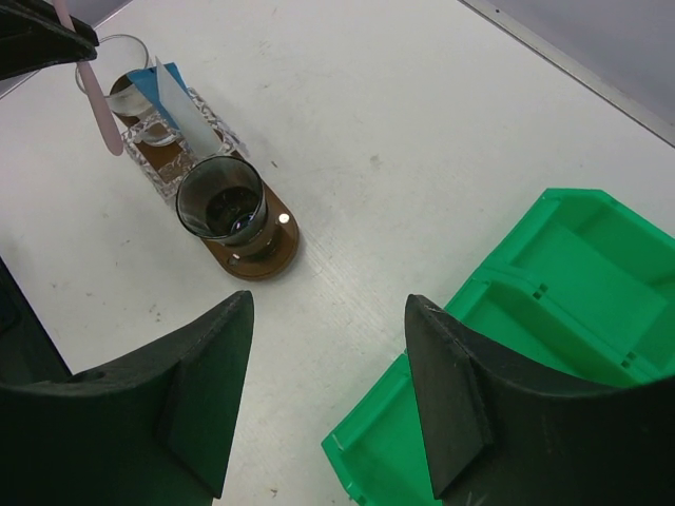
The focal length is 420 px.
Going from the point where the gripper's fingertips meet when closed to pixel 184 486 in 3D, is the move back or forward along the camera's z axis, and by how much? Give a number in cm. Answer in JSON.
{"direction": "back", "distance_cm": 6.5}

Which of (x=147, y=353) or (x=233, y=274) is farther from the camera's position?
(x=233, y=274)

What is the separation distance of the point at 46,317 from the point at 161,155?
0.26 meters

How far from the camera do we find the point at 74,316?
0.50m

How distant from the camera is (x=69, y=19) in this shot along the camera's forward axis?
0.27 meters

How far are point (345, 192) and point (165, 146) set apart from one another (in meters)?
0.22

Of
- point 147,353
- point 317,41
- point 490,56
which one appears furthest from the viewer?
point 317,41

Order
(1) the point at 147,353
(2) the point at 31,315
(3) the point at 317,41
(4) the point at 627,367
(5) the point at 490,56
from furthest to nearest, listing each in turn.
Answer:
(3) the point at 317,41
(5) the point at 490,56
(2) the point at 31,315
(4) the point at 627,367
(1) the point at 147,353

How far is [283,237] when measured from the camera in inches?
18.61

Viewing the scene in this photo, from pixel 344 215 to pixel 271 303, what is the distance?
0.14m

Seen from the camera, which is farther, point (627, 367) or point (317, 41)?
point (317, 41)

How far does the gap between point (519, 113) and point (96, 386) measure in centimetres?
56.1

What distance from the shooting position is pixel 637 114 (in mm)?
506

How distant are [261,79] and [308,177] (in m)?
0.17

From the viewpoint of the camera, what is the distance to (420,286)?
1.533 ft

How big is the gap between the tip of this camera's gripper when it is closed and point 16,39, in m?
0.28

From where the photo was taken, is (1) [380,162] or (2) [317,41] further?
(2) [317,41]

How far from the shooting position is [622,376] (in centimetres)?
35.5

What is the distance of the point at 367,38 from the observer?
57.9 centimetres

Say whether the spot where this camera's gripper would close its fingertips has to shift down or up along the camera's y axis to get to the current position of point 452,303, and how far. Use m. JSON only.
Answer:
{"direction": "down", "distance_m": 0.033}

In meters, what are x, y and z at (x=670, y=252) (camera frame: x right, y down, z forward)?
(0.311, 0.001, 0.381)

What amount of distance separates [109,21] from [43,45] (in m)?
0.46

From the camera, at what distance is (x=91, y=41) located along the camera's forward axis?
28.8 cm

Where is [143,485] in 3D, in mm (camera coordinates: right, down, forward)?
(-33, 40, 70)

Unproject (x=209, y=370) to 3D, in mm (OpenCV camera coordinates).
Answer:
(-30, 28, 99)

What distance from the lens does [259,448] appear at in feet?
1.43

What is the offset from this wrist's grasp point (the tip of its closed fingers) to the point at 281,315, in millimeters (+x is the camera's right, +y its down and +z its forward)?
(-59, 54, 325)
